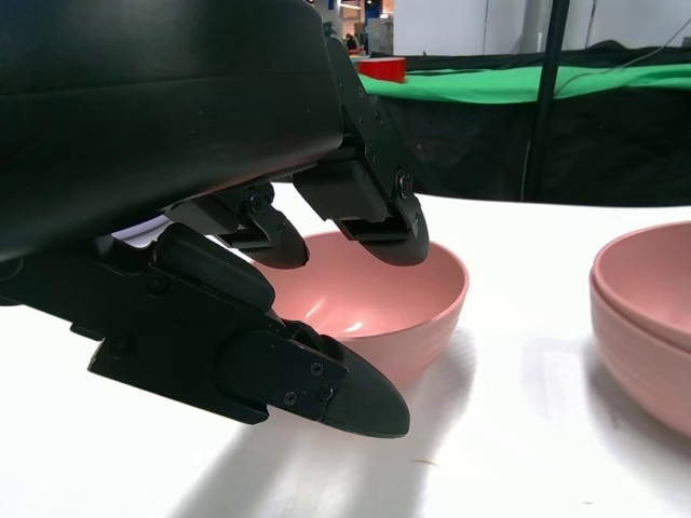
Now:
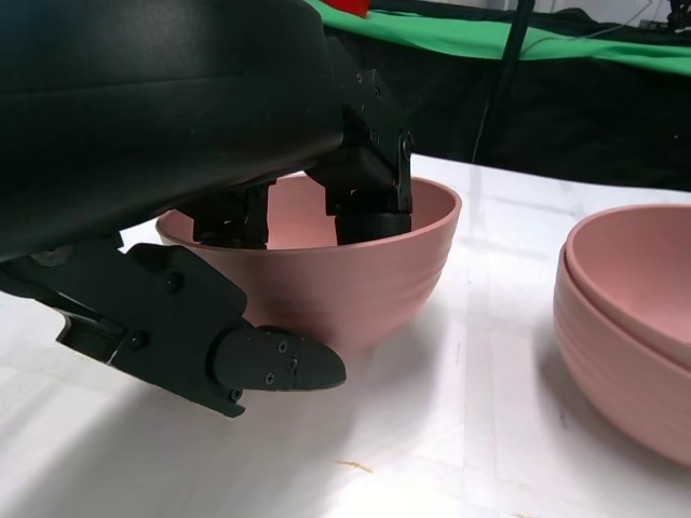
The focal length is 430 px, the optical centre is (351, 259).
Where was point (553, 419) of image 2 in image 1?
[602, 422]
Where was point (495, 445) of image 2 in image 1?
[547, 444]
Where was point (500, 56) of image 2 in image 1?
[535, 98]
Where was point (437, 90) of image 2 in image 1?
[478, 137]
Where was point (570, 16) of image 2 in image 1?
[603, 49]
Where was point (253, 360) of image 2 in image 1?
on the gripper
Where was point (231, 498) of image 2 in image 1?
[325, 488]
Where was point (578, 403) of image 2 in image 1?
[627, 407]
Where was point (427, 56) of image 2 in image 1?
[464, 108]
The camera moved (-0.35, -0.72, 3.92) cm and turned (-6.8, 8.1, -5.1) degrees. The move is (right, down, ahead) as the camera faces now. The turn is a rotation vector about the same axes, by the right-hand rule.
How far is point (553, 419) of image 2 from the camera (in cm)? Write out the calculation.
In image 1: (602, 422)
Lens distortion: small
Without the rotation = (602, 422) rotated by (6.8, -8.1, 5.1) degrees = (507, 374)
Parallax in x = 507 - 553 = -46 px
Pixels from centre = 507 - 351 = 156 px
Depth = (focal length * move right - pixels from centre * move ahead) / parallax = (430 * (-0.35) - 156 * 3.92) / (-46) = (-150.5 - 611.52) / (-46) = -762.02 / (-46) = 16.6 cm
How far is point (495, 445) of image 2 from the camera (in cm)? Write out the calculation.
In image 1: (547, 444)
Lens distortion: small
Without the rotation = (547, 444) rotated by (6.8, -8.1, 5.1) degrees = (458, 391)
Parallax in y = 391 - 445 = -54 px
Pixels from centre = 391 - 259 = 132 px
Depth = (focal length * move down - pixels from centre * move ahead) / parallax = (430 * (-0.72) - 132 * 3.92) / (-54) = (-309.6 - 517.44) / (-54) = -827.04 / (-54) = 15.3 cm
